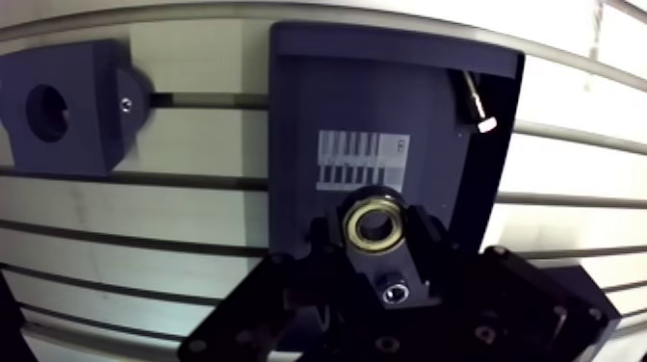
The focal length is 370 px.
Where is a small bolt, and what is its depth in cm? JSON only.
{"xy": [475, 104], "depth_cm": 17.8}
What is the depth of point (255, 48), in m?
0.183
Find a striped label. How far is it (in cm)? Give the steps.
Position in the image: (363, 159)
Edge pixels: (318, 160), (406, 163)
Apparent span = √((406 − 318)² + (163 − 160)²) = 88 px
Real span ≈ 5.0 cm
Depth = focal length × real span / apparent span = 370 × 5.0 / 88 = 21.0 cm
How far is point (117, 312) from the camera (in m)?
0.269
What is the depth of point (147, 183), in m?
0.219
